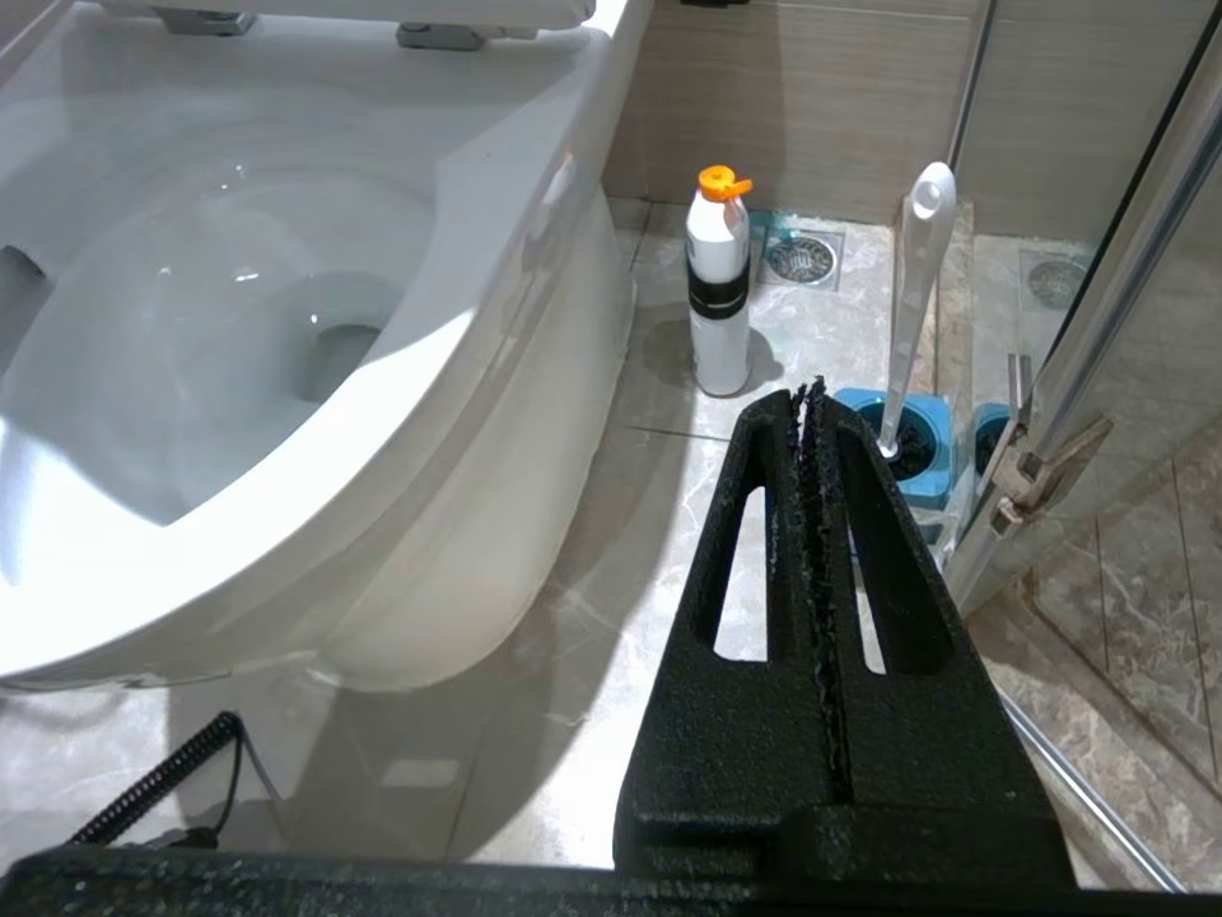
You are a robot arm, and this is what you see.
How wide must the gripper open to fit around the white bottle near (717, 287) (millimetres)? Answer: 55 millimetres
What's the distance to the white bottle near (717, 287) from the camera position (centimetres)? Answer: 69.9 centimetres, roughly.
